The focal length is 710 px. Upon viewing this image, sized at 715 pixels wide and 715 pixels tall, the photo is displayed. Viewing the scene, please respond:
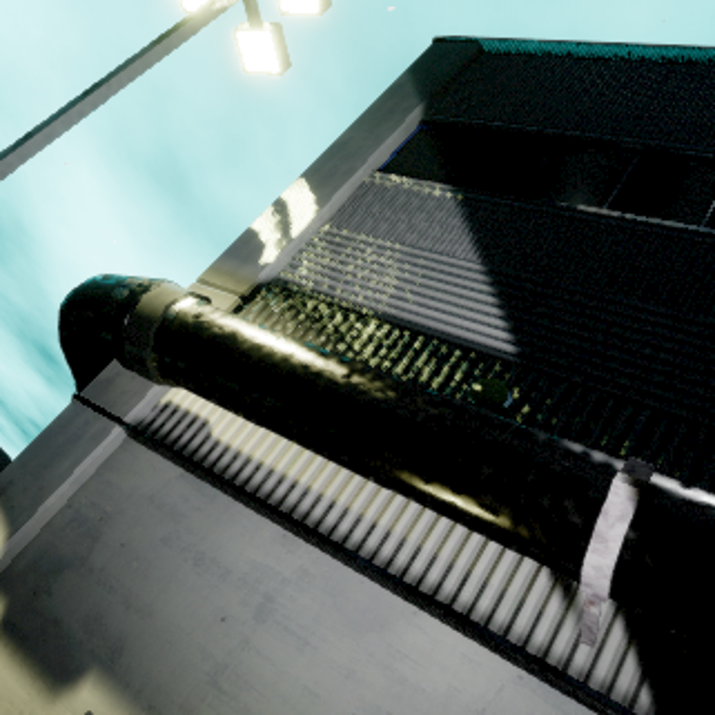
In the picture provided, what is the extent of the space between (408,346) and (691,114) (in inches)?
232

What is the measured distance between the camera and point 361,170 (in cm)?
1159

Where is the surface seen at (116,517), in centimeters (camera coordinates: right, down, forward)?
(-279, 185, 799)

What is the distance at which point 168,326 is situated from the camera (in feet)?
25.4

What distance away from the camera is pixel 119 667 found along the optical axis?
6868mm

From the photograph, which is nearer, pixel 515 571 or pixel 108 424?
pixel 515 571

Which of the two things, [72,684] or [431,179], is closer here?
[72,684]

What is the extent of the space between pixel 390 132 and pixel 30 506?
8.22 m

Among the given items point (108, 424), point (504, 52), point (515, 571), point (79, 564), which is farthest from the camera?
point (504, 52)

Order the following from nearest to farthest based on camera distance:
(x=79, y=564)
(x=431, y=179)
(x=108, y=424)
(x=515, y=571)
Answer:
(x=515, y=571) < (x=79, y=564) < (x=108, y=424) < (x=431, y=179)

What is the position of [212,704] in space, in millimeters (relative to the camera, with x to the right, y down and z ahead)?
(-1348, 3133, 6566)

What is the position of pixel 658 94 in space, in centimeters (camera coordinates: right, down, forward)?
(453, -412, 1191)

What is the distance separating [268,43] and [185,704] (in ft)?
26.1

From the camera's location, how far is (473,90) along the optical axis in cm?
1300

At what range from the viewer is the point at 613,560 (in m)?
5.62

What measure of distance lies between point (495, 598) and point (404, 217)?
19.1 feet

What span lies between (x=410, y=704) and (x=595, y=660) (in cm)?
155

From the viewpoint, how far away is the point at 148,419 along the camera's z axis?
351 inches

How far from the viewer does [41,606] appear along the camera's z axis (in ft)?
24.2

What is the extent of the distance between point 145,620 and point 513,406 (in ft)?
14.8

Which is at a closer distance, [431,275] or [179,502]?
[179,502]

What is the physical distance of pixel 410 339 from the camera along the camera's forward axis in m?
9.20

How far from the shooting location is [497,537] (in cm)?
624
